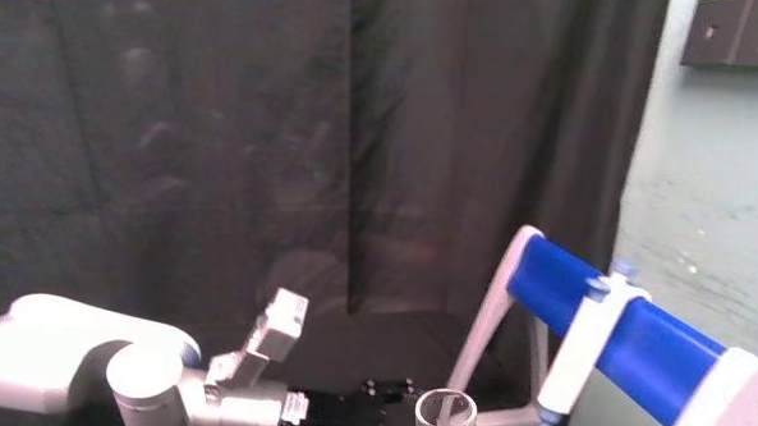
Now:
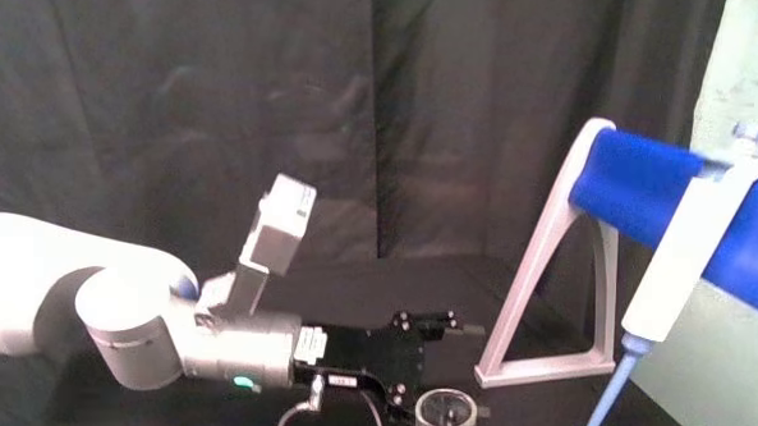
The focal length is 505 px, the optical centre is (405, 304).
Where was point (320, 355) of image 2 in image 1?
[302, 416]
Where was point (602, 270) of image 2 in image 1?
[536, 341]
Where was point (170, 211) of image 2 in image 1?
[163, 270]
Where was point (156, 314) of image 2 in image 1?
[172, 384]
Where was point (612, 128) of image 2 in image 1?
[540, 236]
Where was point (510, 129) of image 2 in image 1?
[468, 206]
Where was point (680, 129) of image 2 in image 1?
[611, 210]
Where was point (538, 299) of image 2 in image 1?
[489, 357]
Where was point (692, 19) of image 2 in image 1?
[617, 127]
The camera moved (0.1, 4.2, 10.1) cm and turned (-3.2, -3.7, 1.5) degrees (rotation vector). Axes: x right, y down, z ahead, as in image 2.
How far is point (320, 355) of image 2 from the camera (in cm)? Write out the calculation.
In image 1: (302, 416)
Lens distortion: small
Corrected for the turn = (302, 416) rotated by (3.2, 3.7, -1.5) degrees = (339, 388)
Parallax in y = 388 − 355 = 33 px
Pixels from centre = 388 − 304 = 84 px
Depth = (focal length × move down − pixels from centre × move ahead) ÷ parallax = (505 × 4.2 − 84 × 10.1) ÷ 33 = (2121 − 848.4) ÷ 33 = 1272.6 ÷ 33 = 38.6 cm
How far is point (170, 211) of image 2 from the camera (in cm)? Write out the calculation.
In image 1: (163, 270)
Lens distortion: small
Corrected for the turn = (163, 270) rotated by (3.2, 3.7, -1.5) degrees = (200, 249)
Parallax in y = 249 − 211 = 38 px
Pixels from centre = 249 − 304 = -55 px
Depth = (focal length × move down − pixels from centre × move ahead) ÷ parallax = (505 × 4.2 − (-55) × 10.1) ÷ 38 = (2121 − (-555.5)) ÷ 38 = 2676.5 ÷ 38 = 70.4 cm
